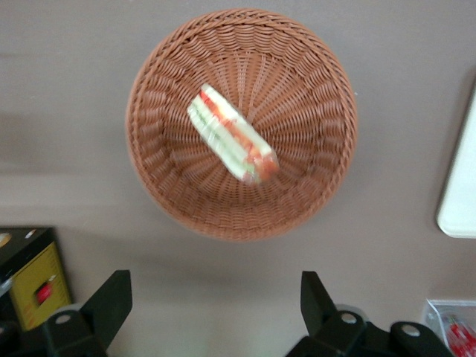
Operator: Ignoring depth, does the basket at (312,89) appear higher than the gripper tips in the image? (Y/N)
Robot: Y
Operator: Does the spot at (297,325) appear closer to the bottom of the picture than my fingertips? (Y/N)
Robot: Y
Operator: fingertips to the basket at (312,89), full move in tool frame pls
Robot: right 111 millimeters, up 138 millimeters, forward 247 millimeters
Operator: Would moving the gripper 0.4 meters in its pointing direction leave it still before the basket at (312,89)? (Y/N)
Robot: N
